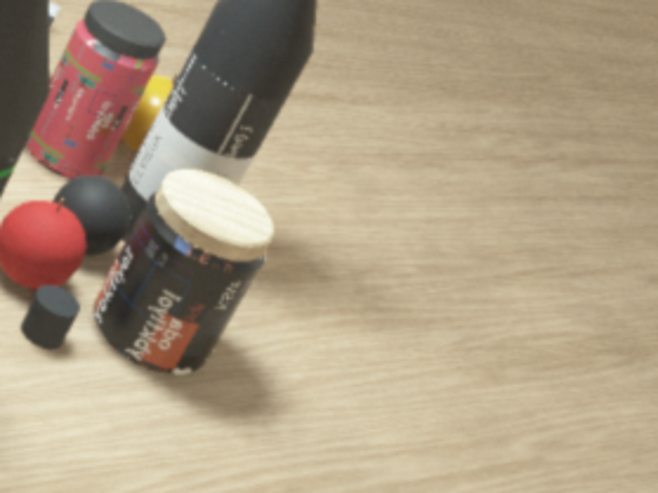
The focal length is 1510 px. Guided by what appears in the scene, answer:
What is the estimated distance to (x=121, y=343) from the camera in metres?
0.97

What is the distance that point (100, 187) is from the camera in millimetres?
1024

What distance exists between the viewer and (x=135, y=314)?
960 millimetres

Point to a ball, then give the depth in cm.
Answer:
[97, 211], 101.7 cm

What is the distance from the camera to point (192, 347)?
0.97 metres

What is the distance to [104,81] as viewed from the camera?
1081mm

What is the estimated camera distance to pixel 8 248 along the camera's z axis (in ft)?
3.15

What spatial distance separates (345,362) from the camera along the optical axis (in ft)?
3.65
